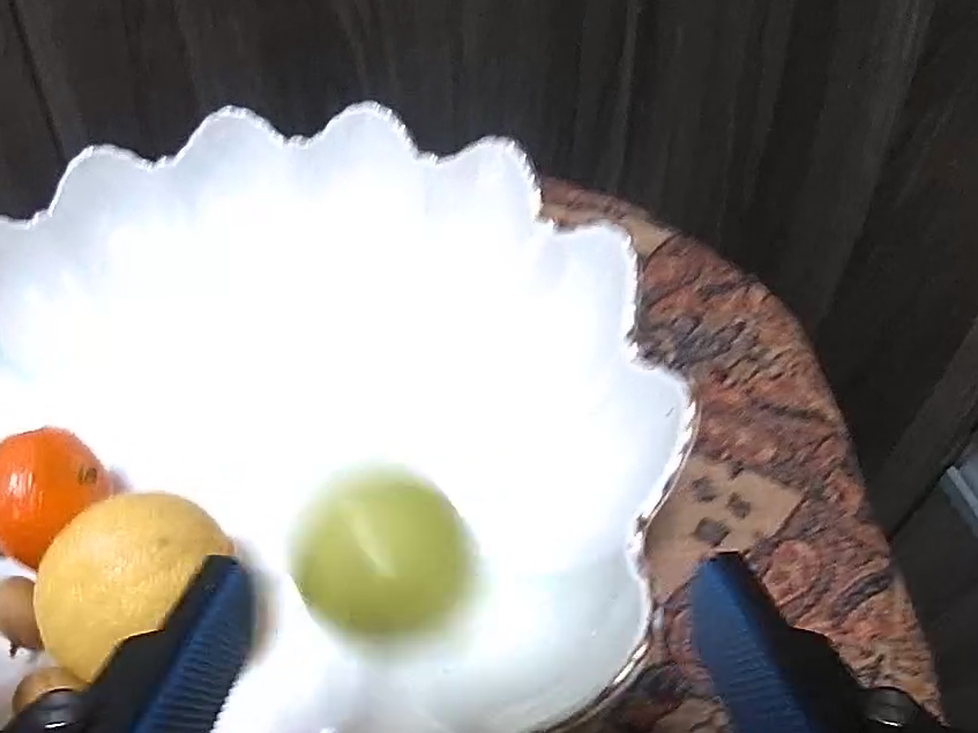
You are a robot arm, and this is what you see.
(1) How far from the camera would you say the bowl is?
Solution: About 11.0 inches
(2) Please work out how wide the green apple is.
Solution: About 2.0 inches
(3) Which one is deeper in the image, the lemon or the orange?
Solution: The orange
